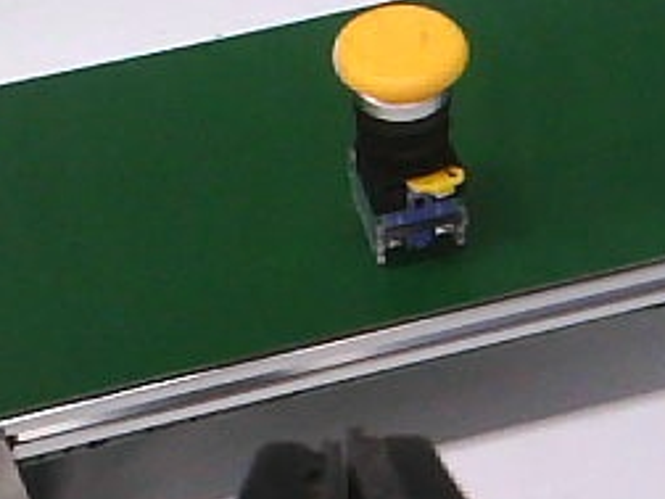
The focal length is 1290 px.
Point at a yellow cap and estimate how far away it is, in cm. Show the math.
Location: (402, 51)
Edges: (333, 54), (468, 54)
Apparent size = 468 − 333 = 135 px
True size ≈ 3.7 cm
Depth = focal length × true size / apparent size = 1290 × 3.7 / 135 = 35.4 cm
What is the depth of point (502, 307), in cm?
39.3
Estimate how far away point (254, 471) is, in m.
0.110
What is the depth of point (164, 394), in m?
0.382
